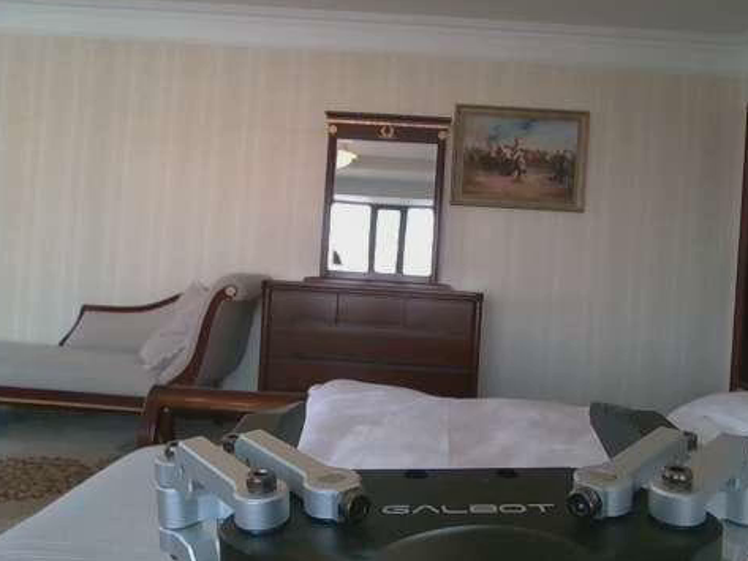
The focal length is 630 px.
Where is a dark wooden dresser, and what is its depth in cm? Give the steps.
Position in the image: (407, 335)
Edges: (261, 334), (477, 341)
Apparent size = √((477 − 261)² + (341 − 334)²) = 216 px
Real size ≈ 109.8 cm
Distance from the camera = focal length × real size / apparent size = 630 × 109.8 / 216 = 320.2 cm
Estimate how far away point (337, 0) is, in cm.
342.1
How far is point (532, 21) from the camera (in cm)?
354.4
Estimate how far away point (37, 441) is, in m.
2.95
